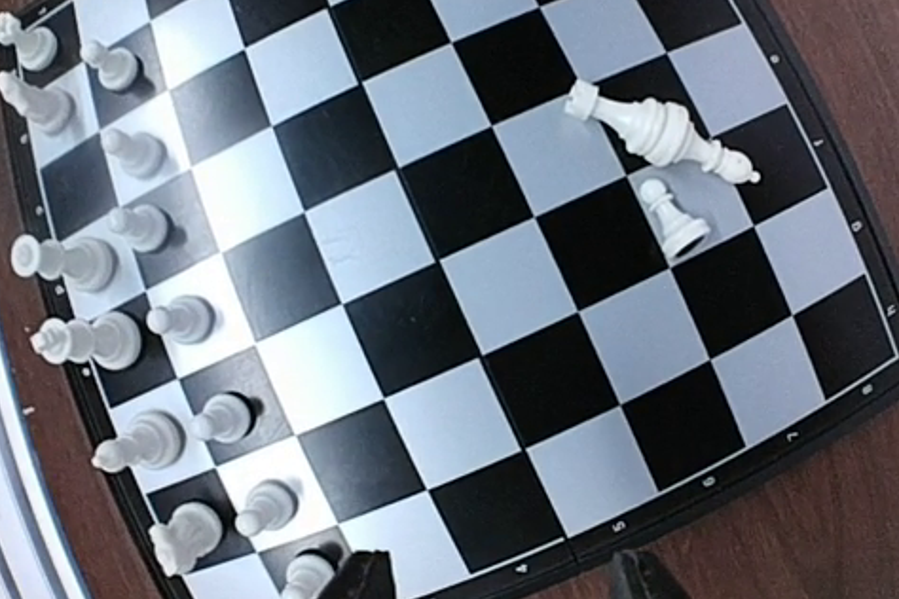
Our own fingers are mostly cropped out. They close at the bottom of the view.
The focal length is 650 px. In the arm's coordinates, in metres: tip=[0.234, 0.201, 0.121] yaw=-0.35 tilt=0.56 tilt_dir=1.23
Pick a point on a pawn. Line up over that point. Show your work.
Pawn: at (116, 65)
Spot straight below the gripper: (503, 467)
Offset right in the image ≈ -0.135 m
Offset up in the image ≈ 0.133 m
Image right, in the arm's axes = (cos(yaw), sin(yaw)) = (cos(-0.35), sin(-0.35)) = (0.939, -0.343)
Image up, in the arm's axes = (-sin(yaw), cos(yaw)) = (0.343, 0.939)
Move = offset right × image right + offset up × image up = -0.135 × (0.939, -0.343) + 0.133 × (0.343, 0.939) = (-0.081, 0.171) m
Goal = tip + move = (0.234, 0.201) + (-0.081, 0.171) = (0.153, 0.372) m
Distance to move = √((-0.081)² + 0.171²) = 0.189 m
Lined up to begin with (within 0.02 m)? 0.189 ≥ 0.02, so no
